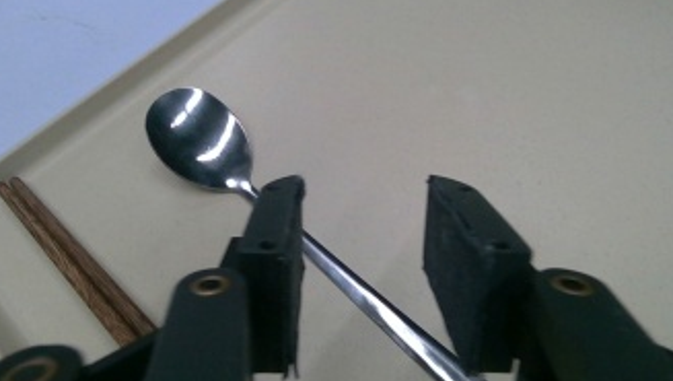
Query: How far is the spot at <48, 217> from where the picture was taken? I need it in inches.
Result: approx. 6.9 in
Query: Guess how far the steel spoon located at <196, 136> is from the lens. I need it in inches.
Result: approx. 7.2 in
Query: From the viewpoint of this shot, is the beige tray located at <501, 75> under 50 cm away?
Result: yep
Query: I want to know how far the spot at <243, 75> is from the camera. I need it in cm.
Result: approx. 22.1 cm
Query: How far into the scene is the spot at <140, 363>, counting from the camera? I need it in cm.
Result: approx. 6.4 cm
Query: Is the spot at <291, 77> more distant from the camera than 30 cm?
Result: nope
